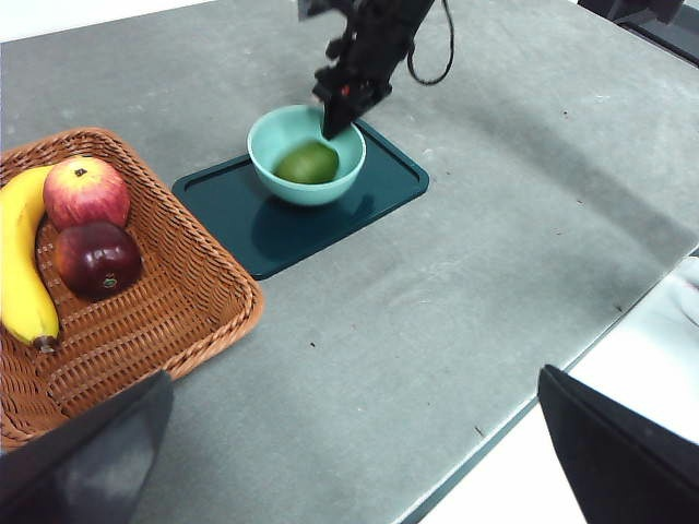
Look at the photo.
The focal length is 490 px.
1. if the hand moves 800 millimetres straight ahead, does it still fall short of the dull green avocado @ (307, 164)
Yes or no?
No.
2. The banana @ (22, 274): still ahead of the fingertips after they advance 600 millimetres in the direction they face? Yes or no?
No.
3. Is the pointing axis of your fingers within 40 millimetres of the dull green avocado @ (307, 164)? Yes or no?
No.
4. The banana @ (22, 274) — left of the gripper or not? Yes or no?
Yes.
